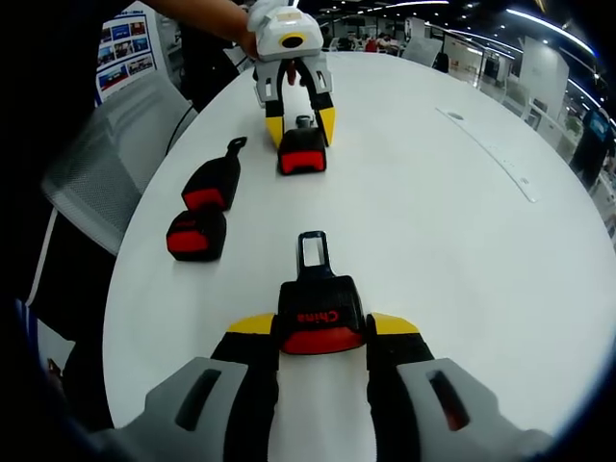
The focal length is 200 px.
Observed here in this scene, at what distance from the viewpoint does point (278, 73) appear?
0.671 ft

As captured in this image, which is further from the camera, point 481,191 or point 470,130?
point 470,130

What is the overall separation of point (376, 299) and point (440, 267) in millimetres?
62

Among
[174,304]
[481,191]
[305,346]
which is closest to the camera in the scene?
[305,346]

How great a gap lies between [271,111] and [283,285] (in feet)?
0.673

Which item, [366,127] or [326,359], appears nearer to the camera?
[326,359]

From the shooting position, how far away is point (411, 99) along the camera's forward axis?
0.383m

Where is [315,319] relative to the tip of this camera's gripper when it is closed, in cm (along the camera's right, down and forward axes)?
(-0.4, -1.2, -2.3)

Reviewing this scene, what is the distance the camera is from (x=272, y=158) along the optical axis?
0.803 ft

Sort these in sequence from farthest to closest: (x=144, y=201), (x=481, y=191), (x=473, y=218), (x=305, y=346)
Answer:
(x=144, y=201) > (x=481, y=191) > (x=473, y=218) > (x=305, y=346)

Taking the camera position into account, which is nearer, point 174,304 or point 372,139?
point 174,304

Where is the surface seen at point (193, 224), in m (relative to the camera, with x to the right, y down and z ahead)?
(-0.099, -0.002, 0.147)

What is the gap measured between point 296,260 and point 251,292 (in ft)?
0.141

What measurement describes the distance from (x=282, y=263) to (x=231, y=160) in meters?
0.141

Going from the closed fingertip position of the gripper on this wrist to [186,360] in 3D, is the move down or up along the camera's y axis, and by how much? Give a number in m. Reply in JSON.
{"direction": "down", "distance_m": 0.040}

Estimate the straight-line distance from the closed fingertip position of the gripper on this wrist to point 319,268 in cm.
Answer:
3.6

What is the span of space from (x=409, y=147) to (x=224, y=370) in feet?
0.972

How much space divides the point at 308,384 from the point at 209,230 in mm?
135

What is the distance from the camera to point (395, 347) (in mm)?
69

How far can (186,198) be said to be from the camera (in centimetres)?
17.3

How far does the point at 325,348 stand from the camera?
95mm

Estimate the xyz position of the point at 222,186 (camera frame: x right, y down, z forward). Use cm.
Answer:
(-9.0, -4.0, 18.3)

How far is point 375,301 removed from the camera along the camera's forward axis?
0.431 feet

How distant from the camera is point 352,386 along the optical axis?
97 millimetres

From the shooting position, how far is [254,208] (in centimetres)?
19.4

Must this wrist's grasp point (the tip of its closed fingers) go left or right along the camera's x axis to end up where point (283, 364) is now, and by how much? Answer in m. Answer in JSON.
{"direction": "left", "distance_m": 0.024}

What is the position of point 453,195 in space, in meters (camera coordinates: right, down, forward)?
(0.154, -0.034, 0.186)
